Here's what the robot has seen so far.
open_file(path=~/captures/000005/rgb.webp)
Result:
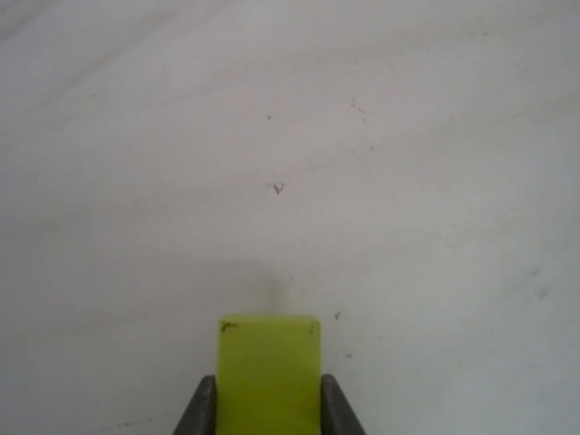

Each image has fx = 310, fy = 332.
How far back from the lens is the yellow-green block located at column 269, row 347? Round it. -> 3 inches
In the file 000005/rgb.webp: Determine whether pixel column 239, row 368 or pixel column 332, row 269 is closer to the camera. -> pixel column 239, row 368
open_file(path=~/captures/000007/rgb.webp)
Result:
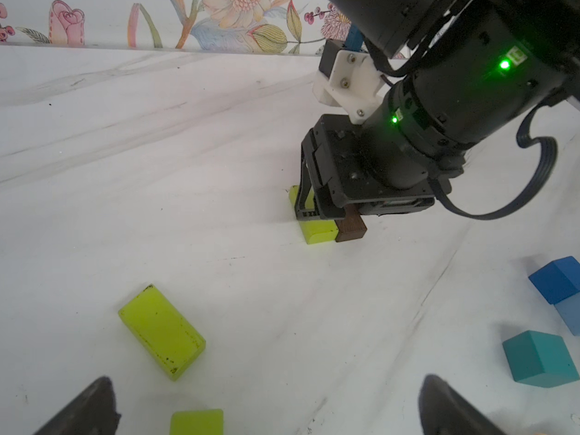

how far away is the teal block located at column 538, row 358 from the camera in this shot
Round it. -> 10 inches
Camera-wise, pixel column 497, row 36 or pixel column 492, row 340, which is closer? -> pixel column 497, row 36
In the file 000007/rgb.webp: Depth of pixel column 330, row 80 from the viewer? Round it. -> 10 inches
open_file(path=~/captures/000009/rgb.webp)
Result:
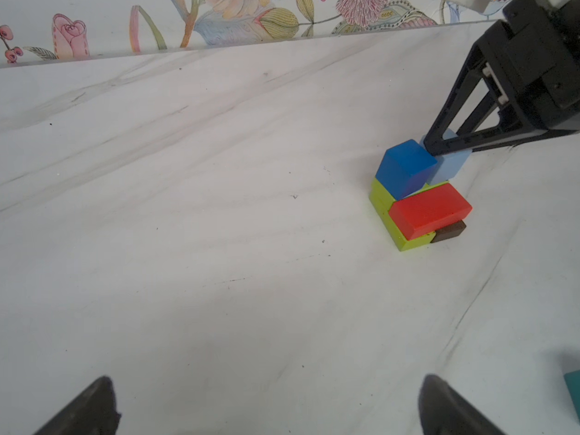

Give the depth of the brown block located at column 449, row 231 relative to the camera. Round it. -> 11 inches
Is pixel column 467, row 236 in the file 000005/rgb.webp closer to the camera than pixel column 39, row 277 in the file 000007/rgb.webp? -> yes
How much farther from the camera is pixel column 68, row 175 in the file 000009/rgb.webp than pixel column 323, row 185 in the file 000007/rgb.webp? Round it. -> 3 inches
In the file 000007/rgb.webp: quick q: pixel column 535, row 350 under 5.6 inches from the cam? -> no
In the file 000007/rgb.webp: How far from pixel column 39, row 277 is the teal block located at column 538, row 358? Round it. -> 15 inches
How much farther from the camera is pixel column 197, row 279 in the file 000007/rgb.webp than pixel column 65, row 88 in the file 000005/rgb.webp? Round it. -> 5 inches
